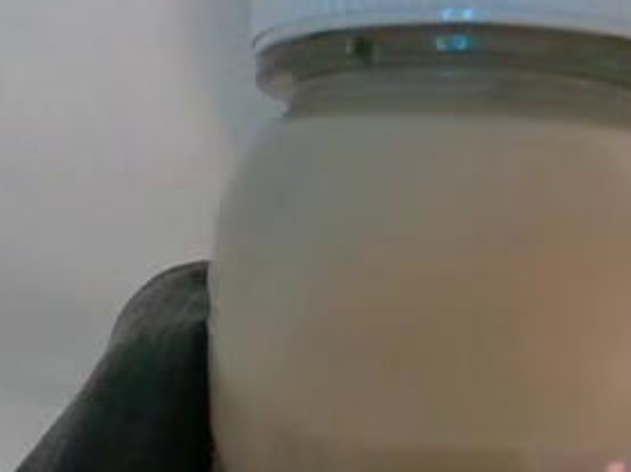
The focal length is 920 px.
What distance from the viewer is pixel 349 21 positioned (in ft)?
0.202

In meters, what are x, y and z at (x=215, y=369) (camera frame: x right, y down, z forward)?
(-0.007, 0.010, 0.068)

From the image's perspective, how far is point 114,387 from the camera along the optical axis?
6.7 centimetres

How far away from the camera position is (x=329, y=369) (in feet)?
0.198

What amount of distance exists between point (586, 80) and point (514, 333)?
0.019 meters

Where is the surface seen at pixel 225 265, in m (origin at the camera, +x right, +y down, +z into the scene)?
(-0.007, 0.002, 0.068)

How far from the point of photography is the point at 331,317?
0.061m

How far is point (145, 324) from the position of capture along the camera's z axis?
0.073 m

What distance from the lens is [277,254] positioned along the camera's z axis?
6.5 cm

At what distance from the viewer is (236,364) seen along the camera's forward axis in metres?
0.065

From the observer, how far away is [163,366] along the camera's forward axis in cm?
6.9

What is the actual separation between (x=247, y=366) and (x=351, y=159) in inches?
0.64

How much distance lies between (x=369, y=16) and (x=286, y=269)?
0.018 m

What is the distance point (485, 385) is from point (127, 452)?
0.024 m

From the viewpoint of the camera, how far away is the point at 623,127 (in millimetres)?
68

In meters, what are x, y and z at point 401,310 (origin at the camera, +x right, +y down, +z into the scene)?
(0.006, 0.005, 0.060)
